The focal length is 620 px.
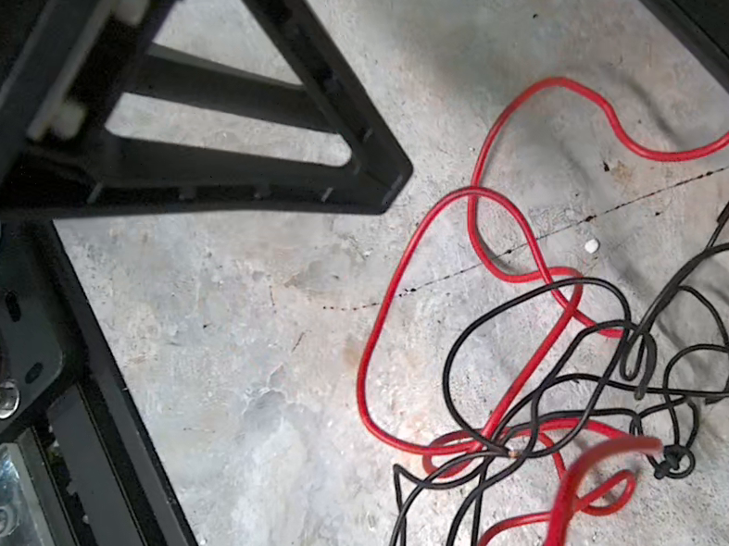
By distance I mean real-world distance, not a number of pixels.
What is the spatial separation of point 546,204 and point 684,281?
2.31 inches

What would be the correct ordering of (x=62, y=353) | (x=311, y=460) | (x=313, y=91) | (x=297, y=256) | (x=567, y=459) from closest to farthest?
(x=313, y=91) → (x=567, y=459) → (x=311, y=460) → (x=297, y=256) → (x=62, y=353)

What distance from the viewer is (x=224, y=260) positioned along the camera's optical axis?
0.303 m

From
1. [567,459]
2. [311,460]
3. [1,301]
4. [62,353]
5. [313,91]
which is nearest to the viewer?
[313,91]

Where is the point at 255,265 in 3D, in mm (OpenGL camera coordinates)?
(-42, 3, -294)

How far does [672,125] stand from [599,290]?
2.47 inches

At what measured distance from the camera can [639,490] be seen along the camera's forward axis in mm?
188

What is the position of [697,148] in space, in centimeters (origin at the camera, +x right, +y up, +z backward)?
(11.5, 4.2, -19.9)

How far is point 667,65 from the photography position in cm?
21.4

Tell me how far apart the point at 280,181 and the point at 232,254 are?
16.1 cm

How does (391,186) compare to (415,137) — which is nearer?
(391,186)

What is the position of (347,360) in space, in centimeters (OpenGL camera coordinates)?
(-0.4, -3.3, -25.9)

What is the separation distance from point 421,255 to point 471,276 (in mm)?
23

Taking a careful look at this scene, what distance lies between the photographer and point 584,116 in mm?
228

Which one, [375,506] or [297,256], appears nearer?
[375,506]

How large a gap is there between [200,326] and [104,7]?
0.203 metres

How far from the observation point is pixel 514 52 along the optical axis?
0.819 feet

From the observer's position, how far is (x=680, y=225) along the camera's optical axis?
19.9 cm

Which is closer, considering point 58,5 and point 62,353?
point 58,5

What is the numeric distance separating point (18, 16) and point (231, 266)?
0.196 m

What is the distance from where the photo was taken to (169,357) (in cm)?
30.7

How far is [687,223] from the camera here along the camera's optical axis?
198mm

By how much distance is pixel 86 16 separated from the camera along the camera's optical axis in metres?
0.109
